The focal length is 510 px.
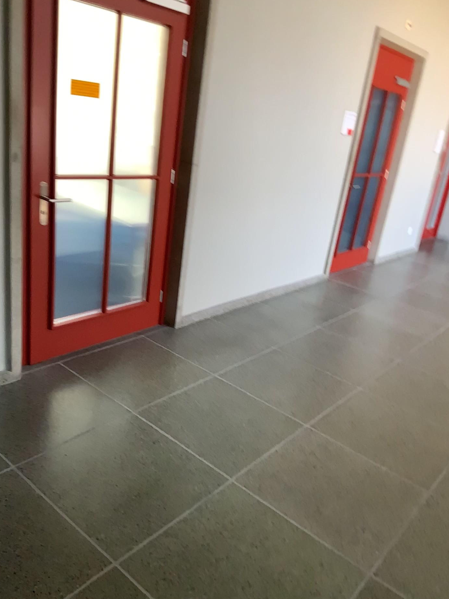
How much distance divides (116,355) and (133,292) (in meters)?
0.47

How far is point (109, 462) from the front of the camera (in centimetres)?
235

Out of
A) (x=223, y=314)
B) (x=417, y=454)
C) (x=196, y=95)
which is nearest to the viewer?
(x=417, y=454)

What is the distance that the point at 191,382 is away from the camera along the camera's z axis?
3.14 meters

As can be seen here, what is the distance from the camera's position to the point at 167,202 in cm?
351

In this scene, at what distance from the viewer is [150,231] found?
353cm

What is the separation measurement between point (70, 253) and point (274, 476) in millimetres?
1676

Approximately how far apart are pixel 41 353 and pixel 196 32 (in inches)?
86.2

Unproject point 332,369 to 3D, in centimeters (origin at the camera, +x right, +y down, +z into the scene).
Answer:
(75, 49, 357)

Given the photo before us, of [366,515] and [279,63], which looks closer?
[366,515]

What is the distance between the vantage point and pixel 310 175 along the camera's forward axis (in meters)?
4.73

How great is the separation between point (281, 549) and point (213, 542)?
268mm

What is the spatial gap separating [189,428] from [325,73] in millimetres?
3200

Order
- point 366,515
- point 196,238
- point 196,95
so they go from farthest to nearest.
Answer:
point 196,238 > point 196,95 > point 366,515

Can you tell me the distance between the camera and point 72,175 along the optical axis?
111 inches

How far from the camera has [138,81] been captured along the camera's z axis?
10.1 feet

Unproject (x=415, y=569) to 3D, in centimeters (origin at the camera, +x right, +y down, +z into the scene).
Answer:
(75, 106, 203)

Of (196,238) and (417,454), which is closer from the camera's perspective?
(417,454)

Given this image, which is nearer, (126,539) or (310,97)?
(126,539)

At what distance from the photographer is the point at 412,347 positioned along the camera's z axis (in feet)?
13.5

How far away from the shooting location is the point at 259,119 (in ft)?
12.9

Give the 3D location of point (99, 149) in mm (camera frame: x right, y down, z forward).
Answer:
(-713, -859, 2931)

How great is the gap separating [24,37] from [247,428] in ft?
7.28
